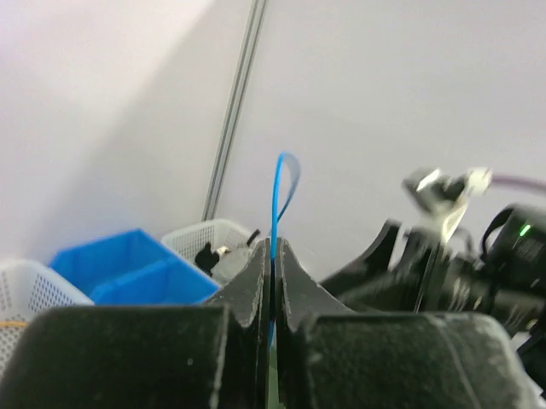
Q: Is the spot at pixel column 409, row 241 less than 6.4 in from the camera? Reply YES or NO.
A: NO.
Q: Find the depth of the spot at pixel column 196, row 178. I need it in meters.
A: Maybe 0.983 m.
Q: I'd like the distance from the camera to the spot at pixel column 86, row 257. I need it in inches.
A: Approximately 30.1 in.
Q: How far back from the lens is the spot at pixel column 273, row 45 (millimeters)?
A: Approximately 864 mm.
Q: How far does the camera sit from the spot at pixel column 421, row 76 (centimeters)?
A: Approximately 69.2 cm.
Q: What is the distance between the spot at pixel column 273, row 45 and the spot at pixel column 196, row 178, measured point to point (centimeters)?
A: Roughly 42.4 cm in a straight line.
